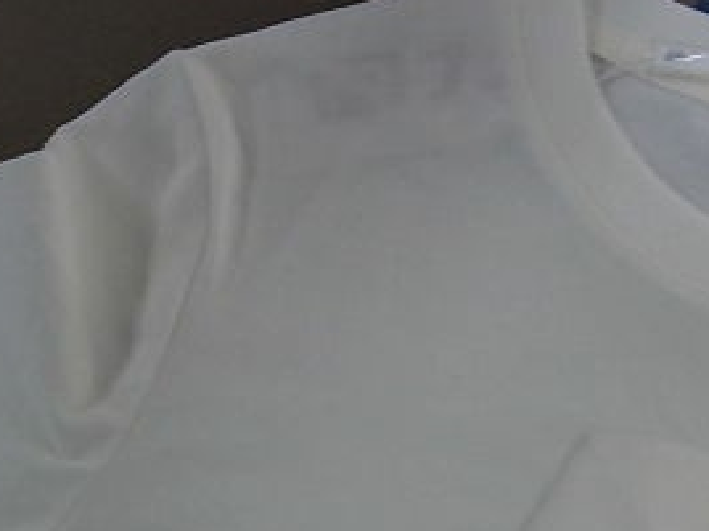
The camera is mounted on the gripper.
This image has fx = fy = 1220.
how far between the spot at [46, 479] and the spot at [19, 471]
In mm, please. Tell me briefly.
Measured in 3D, the distance from the spot at [46, 479] to the spot at [19, 471] is 9 mm.
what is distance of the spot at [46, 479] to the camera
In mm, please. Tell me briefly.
Looking through the camera, the spot at [46, 479] is about 385 mm away.
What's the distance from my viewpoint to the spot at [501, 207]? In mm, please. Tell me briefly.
The distance from the camera to the spot at [501, 207] is 387 mm.
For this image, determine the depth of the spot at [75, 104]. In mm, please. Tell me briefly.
From where the picture was taken, the spot at [75, 104] is about 412 mm away.
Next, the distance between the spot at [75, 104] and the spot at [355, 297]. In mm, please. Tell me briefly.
The 3D distance between the spot at [75, 104] and the spot at [355, 297] comes to 117 mm.
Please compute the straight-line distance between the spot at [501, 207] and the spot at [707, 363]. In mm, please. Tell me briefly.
Going straight from the spot at [501, 207] to the spot at [707, 363] covers 77 mm.
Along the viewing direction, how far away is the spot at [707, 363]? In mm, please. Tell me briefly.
From the viewpoint of this photo, the spot at [707, 363] is 370 mm away.
